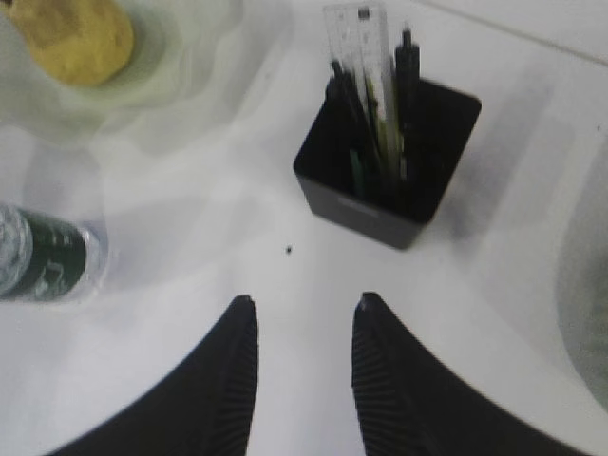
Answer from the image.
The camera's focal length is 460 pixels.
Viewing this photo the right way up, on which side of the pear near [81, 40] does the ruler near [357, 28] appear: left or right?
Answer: right
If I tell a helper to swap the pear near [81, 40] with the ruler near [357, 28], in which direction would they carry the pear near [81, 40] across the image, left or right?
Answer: right
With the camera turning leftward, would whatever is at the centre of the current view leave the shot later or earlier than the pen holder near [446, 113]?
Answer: later
